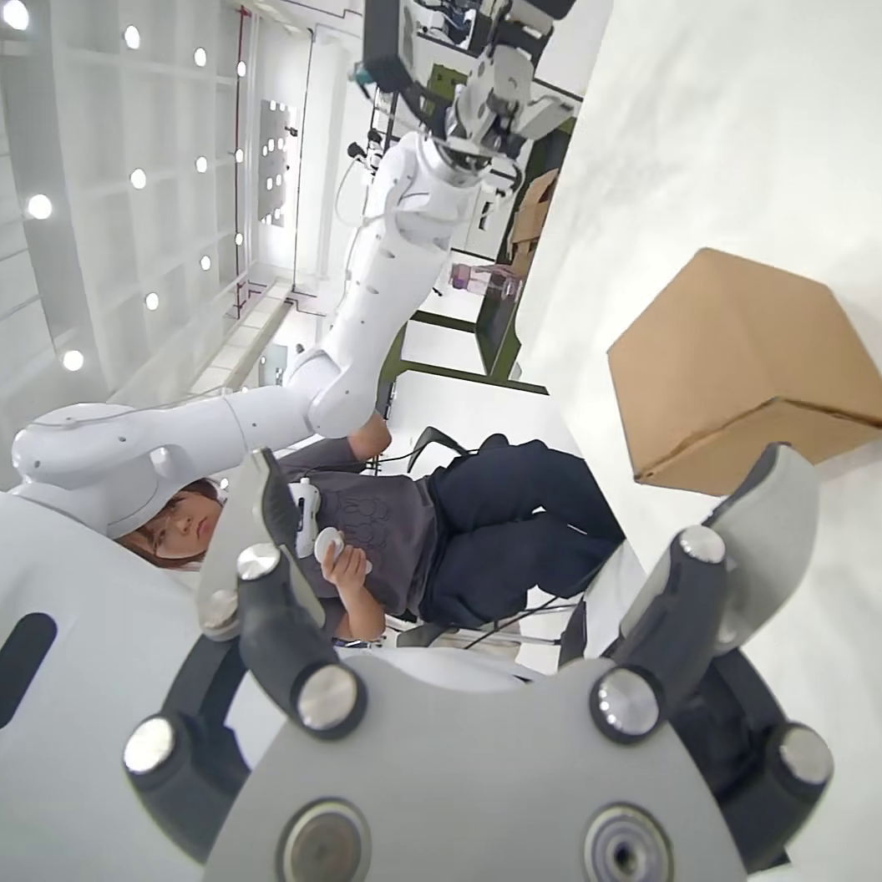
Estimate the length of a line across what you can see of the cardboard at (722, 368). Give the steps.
Real size ≈ 11.2 cm
Edge pixels: (619, 405), (850, 324)
Size in the image = √((850 - 619)² + (405 - 324)²) = 245 px
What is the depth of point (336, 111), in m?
5.774
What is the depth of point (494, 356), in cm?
119.3
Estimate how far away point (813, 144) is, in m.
0.195
